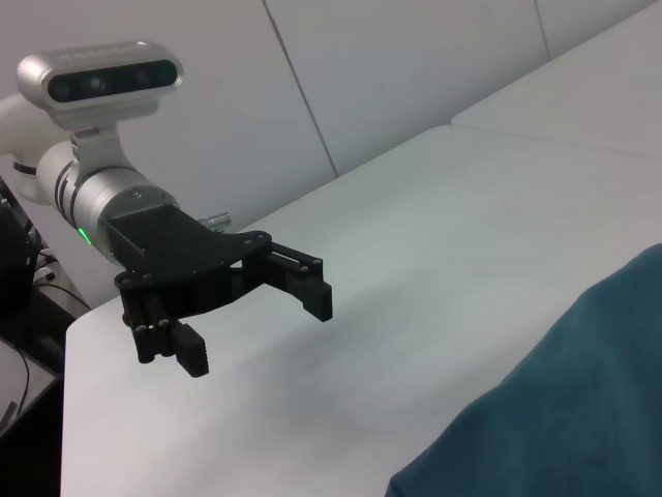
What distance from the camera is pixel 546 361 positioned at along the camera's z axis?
1.336ft

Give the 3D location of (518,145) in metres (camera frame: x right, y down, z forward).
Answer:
(0.215, -0.125, 0.745)

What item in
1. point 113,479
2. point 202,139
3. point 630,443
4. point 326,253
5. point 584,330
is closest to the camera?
point 630,443

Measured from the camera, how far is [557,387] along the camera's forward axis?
15.18 inches

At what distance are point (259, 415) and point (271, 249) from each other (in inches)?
6.19

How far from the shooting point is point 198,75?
851mm

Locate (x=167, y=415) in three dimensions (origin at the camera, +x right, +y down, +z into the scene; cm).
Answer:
(-14.5, 14.0, 53.9)

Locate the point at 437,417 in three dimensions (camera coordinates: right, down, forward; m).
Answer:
(0.065, 0.108, 0.407)

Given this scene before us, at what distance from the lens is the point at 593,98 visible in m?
0.773

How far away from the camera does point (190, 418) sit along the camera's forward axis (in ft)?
1.702

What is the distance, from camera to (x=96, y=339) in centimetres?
75.1

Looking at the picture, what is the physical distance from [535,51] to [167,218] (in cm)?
77.7

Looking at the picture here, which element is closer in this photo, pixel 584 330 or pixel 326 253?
pixel 584 330

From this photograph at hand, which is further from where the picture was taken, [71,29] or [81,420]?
[71,29]

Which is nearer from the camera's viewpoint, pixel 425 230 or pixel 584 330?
pixel 584 330

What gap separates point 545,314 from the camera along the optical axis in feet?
1.483

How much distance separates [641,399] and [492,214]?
290 millimetres

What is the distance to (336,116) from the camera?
93.2 cm

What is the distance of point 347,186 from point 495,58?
334 millimetres

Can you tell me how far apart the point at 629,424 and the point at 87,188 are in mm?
369

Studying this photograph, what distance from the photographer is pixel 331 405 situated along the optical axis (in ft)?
1.509

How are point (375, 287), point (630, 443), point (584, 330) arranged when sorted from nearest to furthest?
1. point (630, 443)
2. point (584, 330)
3. point (375, 287)

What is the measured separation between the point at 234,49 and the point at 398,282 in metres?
0.456
